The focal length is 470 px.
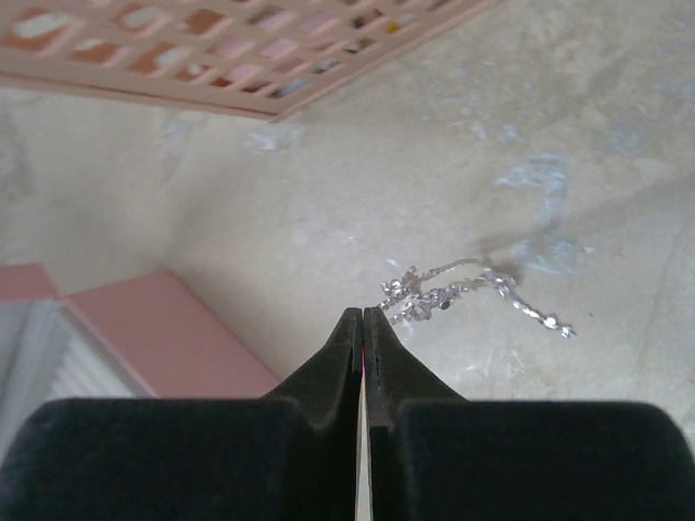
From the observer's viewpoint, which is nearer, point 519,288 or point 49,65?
point 49,65

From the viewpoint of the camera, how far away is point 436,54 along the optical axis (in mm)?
232

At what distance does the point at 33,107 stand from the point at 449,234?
1.135 ft

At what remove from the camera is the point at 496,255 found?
0.236 meters

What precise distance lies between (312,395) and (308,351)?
0.742ft

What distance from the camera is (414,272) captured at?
0.848 ft

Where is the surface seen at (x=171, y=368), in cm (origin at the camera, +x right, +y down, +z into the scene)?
(-10.2, 6.2, 27.6)

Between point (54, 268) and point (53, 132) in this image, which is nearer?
point (53, 132)

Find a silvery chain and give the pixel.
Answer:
[459, 287]

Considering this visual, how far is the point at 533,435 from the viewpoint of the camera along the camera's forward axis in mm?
32

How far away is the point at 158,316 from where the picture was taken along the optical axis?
30.3 centimetres

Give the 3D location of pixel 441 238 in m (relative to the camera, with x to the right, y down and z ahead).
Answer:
(0.050, -0.012, 0.248)

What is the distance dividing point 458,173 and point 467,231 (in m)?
0.030

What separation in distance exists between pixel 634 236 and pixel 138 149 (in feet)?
1.023

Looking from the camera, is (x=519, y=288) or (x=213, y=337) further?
(x=213, y=337)

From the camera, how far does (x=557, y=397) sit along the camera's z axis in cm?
23.5

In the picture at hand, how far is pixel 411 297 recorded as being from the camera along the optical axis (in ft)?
0.860

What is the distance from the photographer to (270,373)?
0.317m
